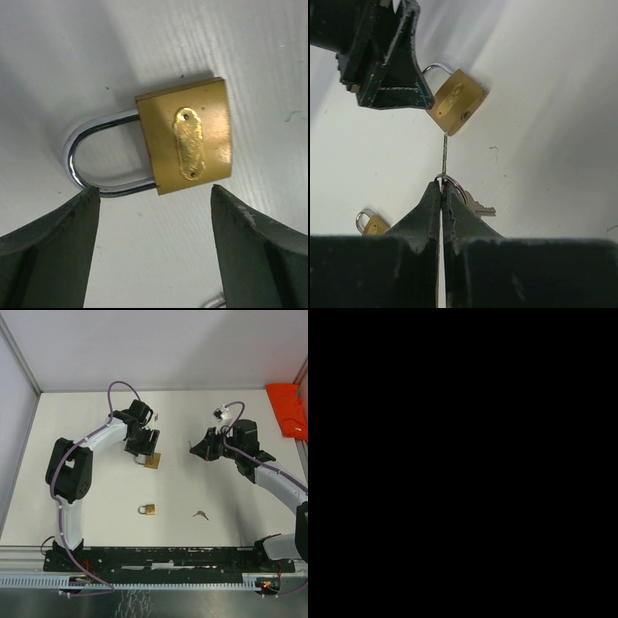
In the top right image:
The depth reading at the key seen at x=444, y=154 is 330 millimeters.
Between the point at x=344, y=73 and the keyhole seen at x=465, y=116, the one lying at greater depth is the keyhole seen at x=465, y=116.
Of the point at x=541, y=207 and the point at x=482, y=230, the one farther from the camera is the point at x=541, y=207.
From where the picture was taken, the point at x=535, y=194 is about 278 millimeters away.
